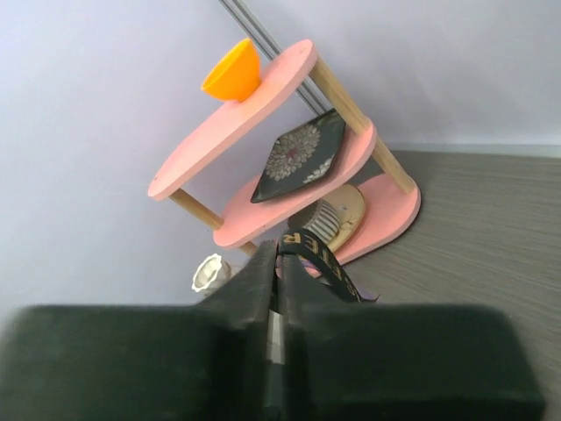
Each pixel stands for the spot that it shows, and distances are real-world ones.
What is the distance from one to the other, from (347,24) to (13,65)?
59.8 cm

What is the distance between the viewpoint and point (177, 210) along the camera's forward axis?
2.610ft

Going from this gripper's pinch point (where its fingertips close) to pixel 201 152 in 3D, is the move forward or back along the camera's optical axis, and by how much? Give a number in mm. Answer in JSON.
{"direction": "forward", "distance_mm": 402}

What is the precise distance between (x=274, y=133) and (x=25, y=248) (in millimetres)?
596

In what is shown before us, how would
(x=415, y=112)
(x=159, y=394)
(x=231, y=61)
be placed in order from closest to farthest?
(x=159, y=394) → (x=231, y=61) → (x=415, y=112)

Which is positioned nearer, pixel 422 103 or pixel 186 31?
pixel 422 103

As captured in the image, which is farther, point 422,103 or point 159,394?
point 422,103

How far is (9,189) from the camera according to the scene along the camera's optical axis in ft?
2.048

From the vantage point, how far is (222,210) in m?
0.853

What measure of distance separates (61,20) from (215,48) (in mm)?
293

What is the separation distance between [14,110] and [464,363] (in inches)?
30.76

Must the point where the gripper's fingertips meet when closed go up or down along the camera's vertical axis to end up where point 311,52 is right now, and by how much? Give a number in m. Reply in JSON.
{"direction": "up", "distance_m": 0.241}

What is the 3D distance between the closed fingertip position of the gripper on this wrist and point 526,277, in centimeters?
45.5

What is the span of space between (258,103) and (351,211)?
313 millimetres

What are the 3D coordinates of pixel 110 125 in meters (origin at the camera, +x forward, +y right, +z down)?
(0.689, -0.346, -0.170)

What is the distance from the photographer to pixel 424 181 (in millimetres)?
685

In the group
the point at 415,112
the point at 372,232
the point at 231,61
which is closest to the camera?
the point at 231,61

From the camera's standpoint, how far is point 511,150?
0.595 m

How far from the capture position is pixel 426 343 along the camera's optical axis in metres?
0.032

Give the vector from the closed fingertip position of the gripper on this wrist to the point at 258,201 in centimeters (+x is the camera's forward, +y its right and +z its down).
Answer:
(48.9, -4.1, -3.4)

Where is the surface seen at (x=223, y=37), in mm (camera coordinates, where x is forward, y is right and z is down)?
(773, -133, -391)

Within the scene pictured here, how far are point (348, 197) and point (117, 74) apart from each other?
531 millimetres

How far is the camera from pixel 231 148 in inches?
32.94

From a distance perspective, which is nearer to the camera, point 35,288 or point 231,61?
point 231,61

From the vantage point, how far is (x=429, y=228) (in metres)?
0.609

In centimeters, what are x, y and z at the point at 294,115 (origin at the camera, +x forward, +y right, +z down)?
(90.7, 3.5, -25.0)

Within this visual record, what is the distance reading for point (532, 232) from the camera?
48.5 centimetres
